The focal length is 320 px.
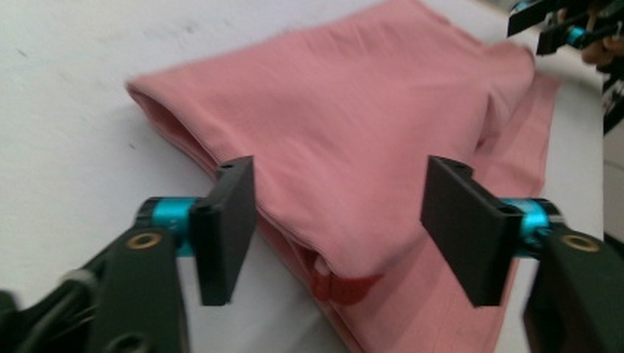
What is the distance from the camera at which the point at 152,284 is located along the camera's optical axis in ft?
0.173

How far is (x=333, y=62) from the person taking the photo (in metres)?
0.240

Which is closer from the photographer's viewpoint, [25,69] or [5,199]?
[5,199]

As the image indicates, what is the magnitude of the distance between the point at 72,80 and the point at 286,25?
15.9 centimetres

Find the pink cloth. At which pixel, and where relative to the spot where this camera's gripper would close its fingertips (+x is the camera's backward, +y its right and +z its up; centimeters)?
(352, 125), offset (-8.2, 1.5, 3.9)

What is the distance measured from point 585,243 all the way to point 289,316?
0.303 feet

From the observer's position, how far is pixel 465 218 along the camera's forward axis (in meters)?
0.083

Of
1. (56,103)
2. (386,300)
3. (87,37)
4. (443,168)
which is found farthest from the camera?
(87,37)

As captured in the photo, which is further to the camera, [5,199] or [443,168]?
[5,199]

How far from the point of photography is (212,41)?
0.218 m

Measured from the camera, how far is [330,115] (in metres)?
0.195

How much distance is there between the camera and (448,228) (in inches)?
3.58

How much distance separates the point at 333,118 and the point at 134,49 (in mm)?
128

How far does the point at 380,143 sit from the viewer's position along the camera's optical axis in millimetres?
192

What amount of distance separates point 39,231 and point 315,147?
0.401ft

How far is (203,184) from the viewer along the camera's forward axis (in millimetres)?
140

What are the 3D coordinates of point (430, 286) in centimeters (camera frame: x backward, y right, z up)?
(-13.1, 4.8, -4.5)

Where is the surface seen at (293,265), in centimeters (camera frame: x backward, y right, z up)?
(-11.8, -0.7, -3.3)
